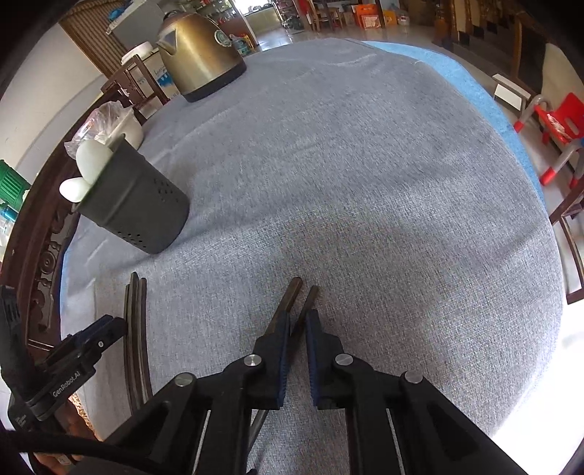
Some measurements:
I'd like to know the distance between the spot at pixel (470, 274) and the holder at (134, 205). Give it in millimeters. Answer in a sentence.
It comes to 246 mm.
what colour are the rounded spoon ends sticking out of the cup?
white
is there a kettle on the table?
yes, there is
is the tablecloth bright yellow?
no, the tablecloth is grey.
